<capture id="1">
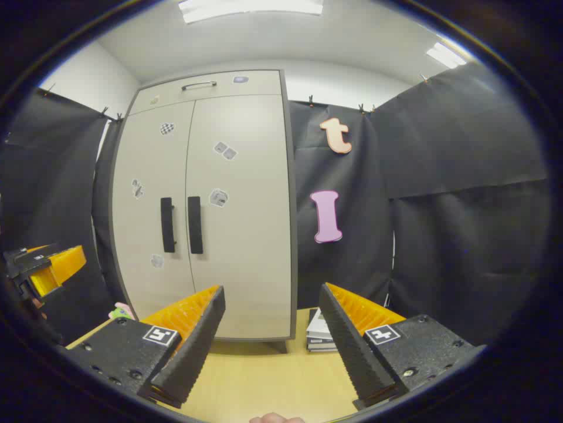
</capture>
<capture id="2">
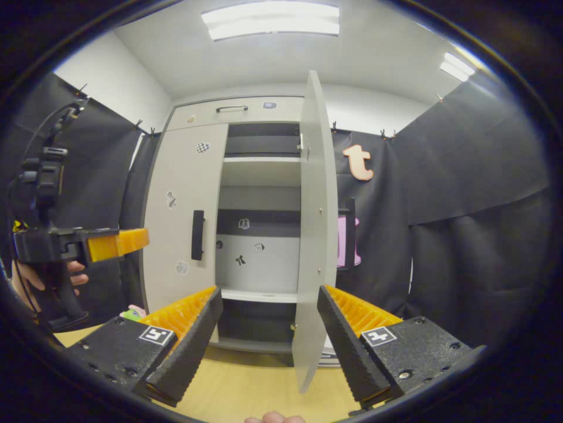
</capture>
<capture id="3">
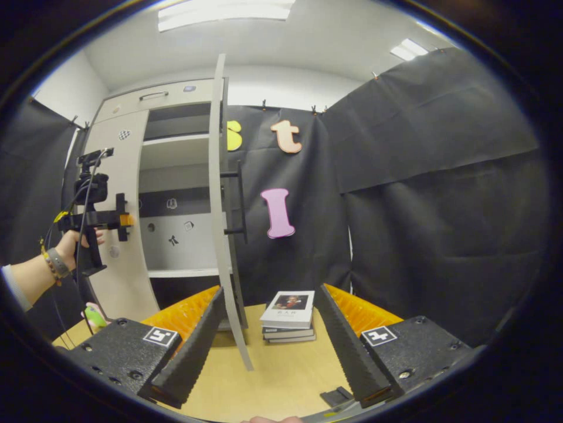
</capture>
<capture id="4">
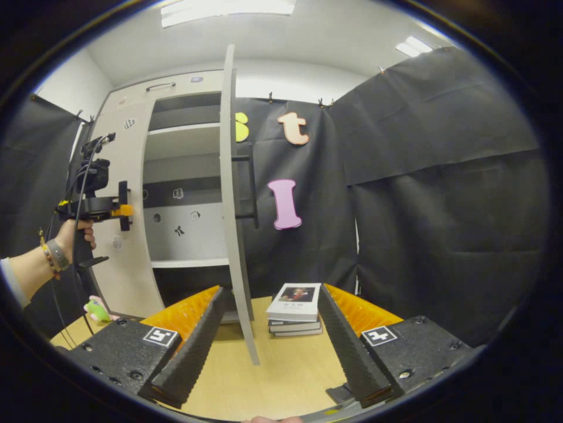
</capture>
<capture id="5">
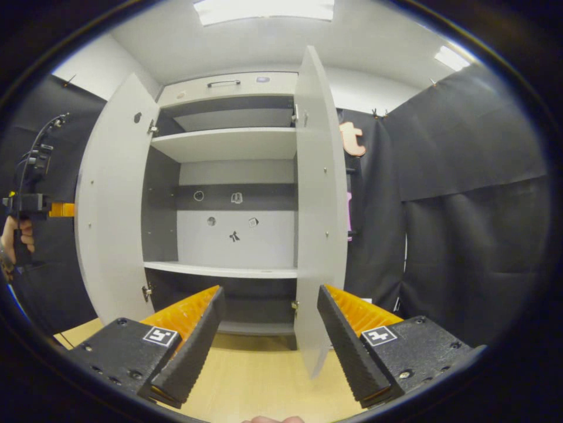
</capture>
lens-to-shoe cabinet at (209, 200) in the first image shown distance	42.5 centimetres
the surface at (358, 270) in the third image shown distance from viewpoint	109.3 centimetres
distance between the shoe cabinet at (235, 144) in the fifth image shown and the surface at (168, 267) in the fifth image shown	48.4 centimetres
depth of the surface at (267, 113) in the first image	44.5 centimetres
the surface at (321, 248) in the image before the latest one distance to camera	111.2 centimetres
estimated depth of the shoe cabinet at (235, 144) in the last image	56.9 centimetres
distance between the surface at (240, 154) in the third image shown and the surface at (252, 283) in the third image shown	86.5 centimetres
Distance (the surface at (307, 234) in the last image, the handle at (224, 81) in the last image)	60.8 centimetres
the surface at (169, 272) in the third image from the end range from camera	44.8 centimetres
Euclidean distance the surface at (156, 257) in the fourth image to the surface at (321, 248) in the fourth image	90.5 centimetres
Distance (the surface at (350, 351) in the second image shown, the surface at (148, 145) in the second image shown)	148.6 centimetres
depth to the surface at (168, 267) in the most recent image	44.6 centimetres
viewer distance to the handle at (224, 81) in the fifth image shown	47.2 centimetres
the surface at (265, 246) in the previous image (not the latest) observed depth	102.8 centimetres
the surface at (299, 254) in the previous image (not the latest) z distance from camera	107.8 centimetres
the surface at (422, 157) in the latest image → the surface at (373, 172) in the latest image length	34.5 centimetres
